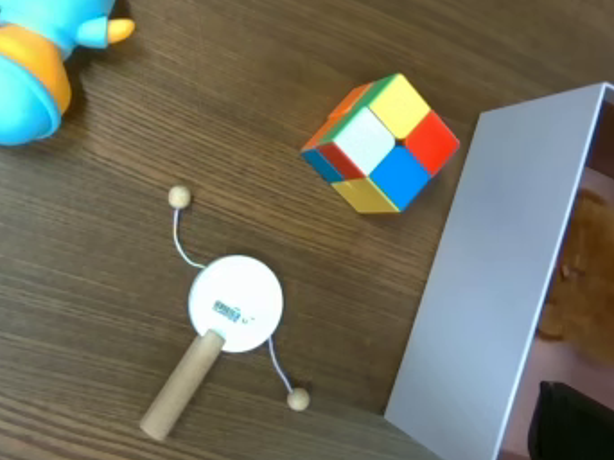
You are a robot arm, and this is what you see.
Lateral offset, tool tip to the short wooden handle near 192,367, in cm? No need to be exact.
left: 3cm
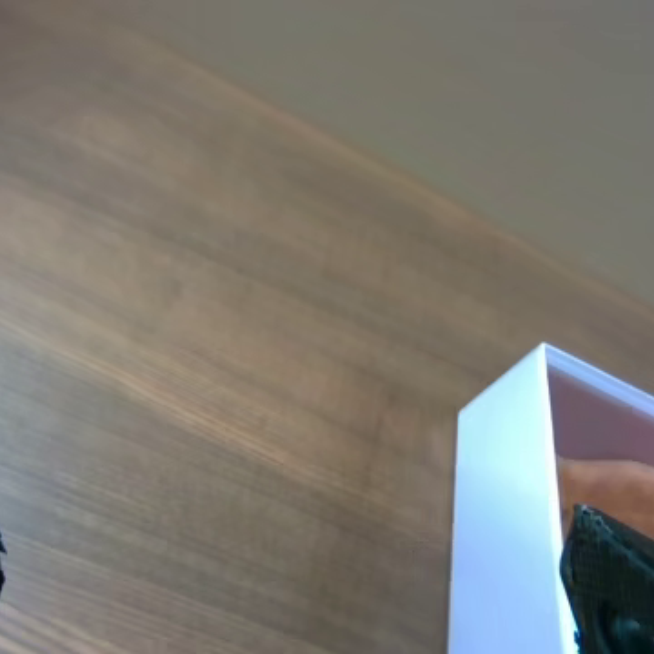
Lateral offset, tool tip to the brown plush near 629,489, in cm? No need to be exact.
right: 20cm
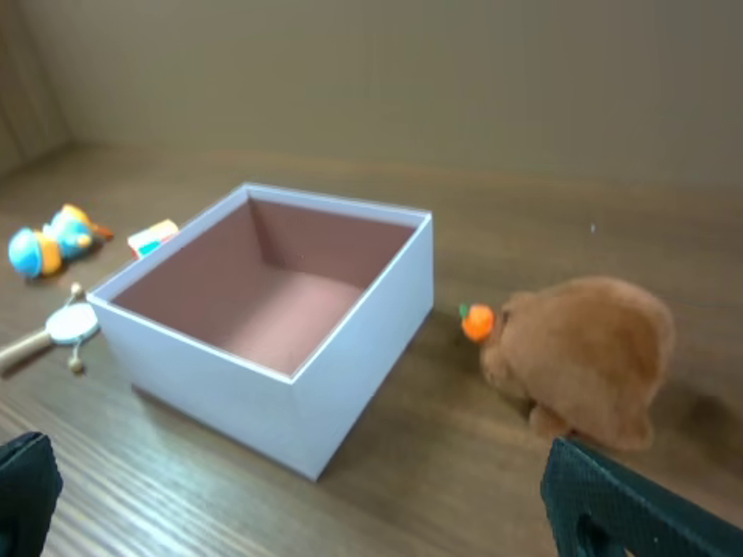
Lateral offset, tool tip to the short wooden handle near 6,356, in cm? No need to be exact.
left: 27cm
